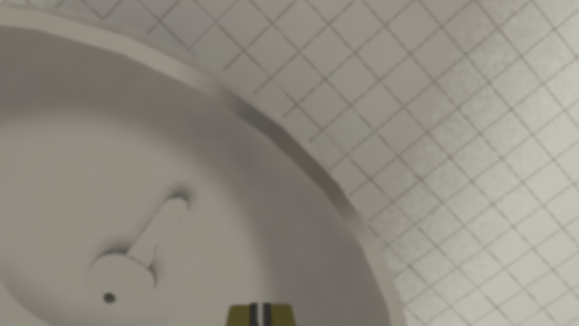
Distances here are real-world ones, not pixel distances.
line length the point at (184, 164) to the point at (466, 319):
107 mm
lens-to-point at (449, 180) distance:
169 mm
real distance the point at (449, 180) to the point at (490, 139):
17 mm
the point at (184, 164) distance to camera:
158 mm
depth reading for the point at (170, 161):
158 mm
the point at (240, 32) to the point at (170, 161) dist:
42 mm
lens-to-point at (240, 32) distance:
149 mm
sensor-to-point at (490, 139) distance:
164 mm
